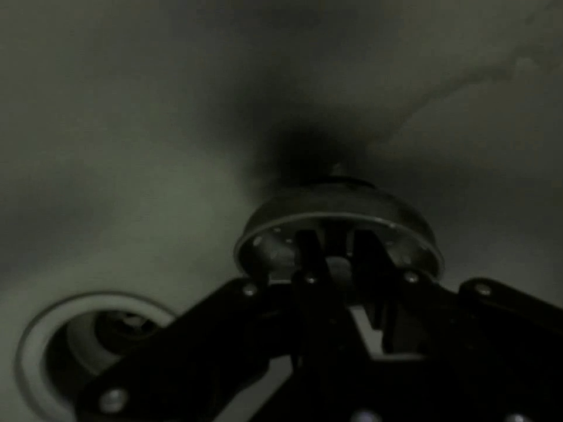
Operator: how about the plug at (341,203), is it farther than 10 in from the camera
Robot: no
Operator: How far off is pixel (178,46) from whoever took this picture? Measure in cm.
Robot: 18.8 cm
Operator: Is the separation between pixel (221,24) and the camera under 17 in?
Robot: yes
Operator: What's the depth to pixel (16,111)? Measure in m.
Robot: 0.192 m
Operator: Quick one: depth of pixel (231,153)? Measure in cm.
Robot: 21.2 cm
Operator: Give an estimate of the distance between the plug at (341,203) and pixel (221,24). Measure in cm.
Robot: 9.7 cm
